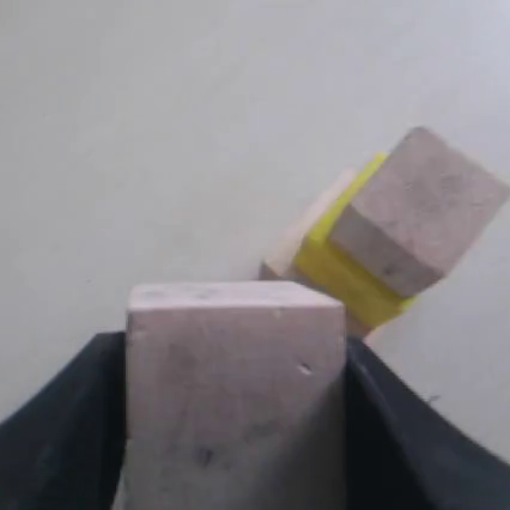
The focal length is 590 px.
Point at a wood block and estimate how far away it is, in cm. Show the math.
Pixel: (236, 364)
Endpoints: (127, 408), (342, 408)
Apparent size = 342 - 127 = 215 px
Real size ≈ 3.8 cm
Distance from the camera = focal length · real size / apparent size = 590 · 3.8 / 215 = 10.4 cm
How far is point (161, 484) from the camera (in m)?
0.067
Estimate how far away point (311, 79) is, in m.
0.475
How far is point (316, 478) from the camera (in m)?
0.070
